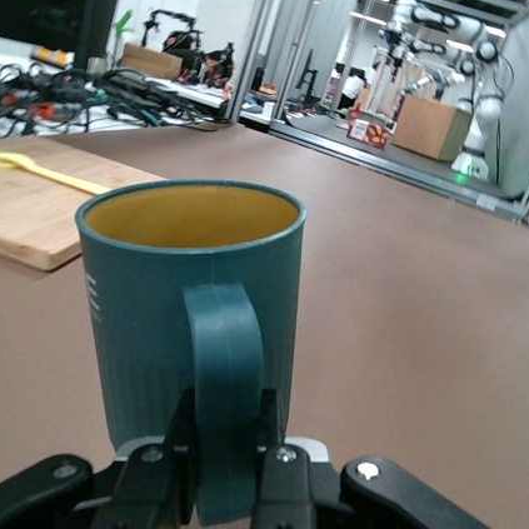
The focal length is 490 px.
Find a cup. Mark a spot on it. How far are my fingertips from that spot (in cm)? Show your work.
Where the fingertips would meet: at (229, 417), depth: about 16.4 cm
Cup: at (194, 260), depth: about 13.7 cm
Ahead = object depth - fingertip depth = 13.7 - 16.4 = -2.7 cm
Right of the fingertips: about -0.8 cm
Down from the fingertips: about -5.5 cm
Total distance = sqrt(ahead^2 + right^2 + down^2) = sqrt((-2.7)^2 + (-0.8)^2 + (-5.5)^2) = 6.2 cm
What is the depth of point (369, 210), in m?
1.027
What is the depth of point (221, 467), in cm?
13.5
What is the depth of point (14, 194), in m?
0.482
